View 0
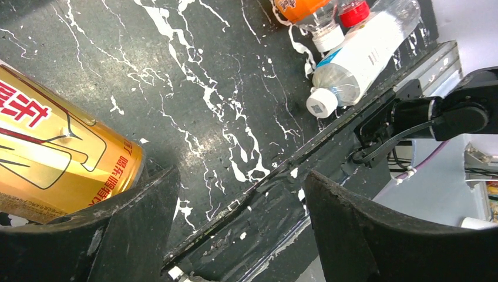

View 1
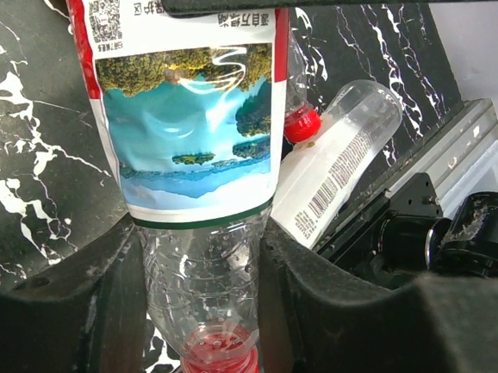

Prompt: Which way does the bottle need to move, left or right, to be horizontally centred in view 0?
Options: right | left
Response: left

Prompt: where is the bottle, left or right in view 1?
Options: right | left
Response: right

